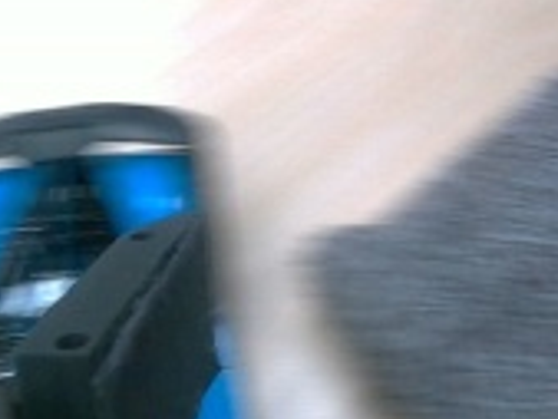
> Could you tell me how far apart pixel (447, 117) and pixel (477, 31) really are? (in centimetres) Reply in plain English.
The vector from pixel (447, 117) to pixel (477, 31) has a length of 4.3cm.
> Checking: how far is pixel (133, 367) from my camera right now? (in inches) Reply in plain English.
In camera coordinates, pixel (133, 367) has a depth of 3.0in.
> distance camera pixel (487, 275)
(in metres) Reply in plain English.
Seen from the camera, pixel (487, 275) lies at a depth of 0.171m.
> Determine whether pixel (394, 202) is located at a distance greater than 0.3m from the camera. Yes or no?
no
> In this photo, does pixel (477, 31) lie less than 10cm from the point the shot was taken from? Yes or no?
no
